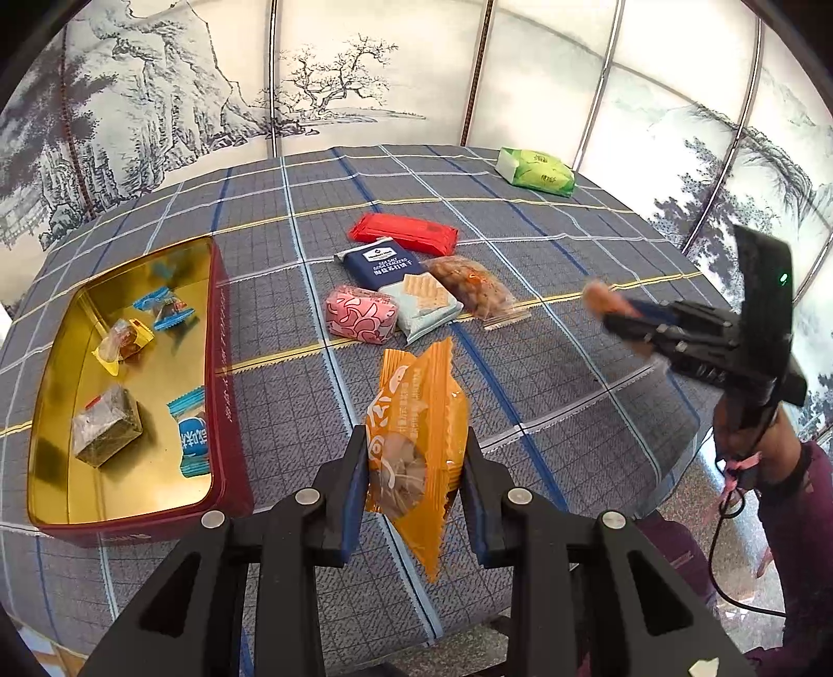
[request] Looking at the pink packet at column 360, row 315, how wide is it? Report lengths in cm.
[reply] 5.2 cm
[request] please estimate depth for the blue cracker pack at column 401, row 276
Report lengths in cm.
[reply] 26.9 cm
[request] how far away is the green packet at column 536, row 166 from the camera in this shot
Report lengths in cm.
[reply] 47.3 cm
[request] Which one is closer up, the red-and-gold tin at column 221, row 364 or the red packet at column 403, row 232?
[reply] The red-and-gold tin
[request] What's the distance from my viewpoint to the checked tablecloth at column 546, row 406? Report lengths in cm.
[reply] 22.2 cm
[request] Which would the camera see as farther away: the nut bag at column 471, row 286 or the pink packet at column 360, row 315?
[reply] The nut bag
